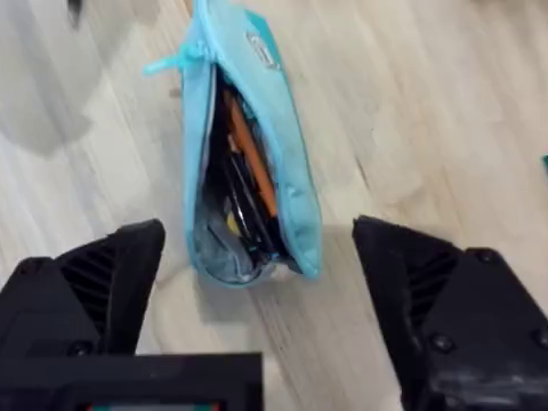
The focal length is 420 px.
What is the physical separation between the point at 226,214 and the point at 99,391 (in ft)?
0.838

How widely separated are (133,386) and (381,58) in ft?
1.156

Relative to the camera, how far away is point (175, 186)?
14.94 inches

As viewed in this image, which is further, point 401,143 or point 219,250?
point 401,143

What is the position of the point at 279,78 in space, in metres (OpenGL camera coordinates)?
(0.004, 0.103, -0.336)

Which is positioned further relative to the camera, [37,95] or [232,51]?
[37,95]

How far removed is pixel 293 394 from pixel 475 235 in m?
0.213

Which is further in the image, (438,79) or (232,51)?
(438,79)

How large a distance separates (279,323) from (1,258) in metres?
0.267

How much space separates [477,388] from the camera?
0.329 ft

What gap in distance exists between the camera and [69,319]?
118mm

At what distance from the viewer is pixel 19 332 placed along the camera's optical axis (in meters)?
0.113

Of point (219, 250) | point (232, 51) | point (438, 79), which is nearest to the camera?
point (232, 51)

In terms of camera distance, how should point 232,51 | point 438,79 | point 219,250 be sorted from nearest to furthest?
point 232,51, point 219,250, point 438,79

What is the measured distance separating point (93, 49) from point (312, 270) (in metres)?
0.284

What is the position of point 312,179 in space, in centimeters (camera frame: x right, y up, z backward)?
(3.4, 2.3, -37.4)

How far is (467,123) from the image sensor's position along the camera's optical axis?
14.66 inches

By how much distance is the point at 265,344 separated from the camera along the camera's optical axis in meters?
0.378

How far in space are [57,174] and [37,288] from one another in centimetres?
28.9

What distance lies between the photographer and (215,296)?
37.9cm

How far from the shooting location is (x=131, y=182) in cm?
38.0

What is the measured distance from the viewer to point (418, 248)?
0.500 ft

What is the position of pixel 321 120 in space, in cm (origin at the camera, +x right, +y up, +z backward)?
(4.2, 7.6, -37.5)
